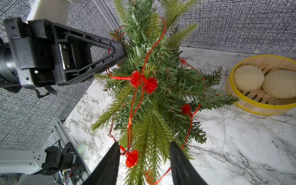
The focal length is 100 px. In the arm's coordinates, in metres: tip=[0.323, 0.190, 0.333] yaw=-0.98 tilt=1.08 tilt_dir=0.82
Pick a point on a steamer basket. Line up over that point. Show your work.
Steamer basket: at (259, 109)
Spot straight below the gripper: (181, 157)
Error right in the image ≈ 0.231 m
Error up in the image ≈ 0.106 m
Image right, in the arm's axes = (cos(yaw), sin(yaw)) = (cos(-0.98), sin(-0.98)) = (0.557, -0.830)
Image up, in the arm's axes = (-sin(yaw), cos(yaw)) = (0.830, 0.557)
Move = error right × image right + error up × image up = 0.231 × (0.557, -0.830) + 0.106 × (0.830, 0.557) = (0.217, -0.133) m
New position = tip + move = (0.323, 0.190) + (0.217, -0.133) = (0.540, 0.057) m
Distance to move = √(0.217² + (-0.133)²) = 0.255 m
Already lined up (within 0.02 m)? 0.255 ≥ 0.02, so no
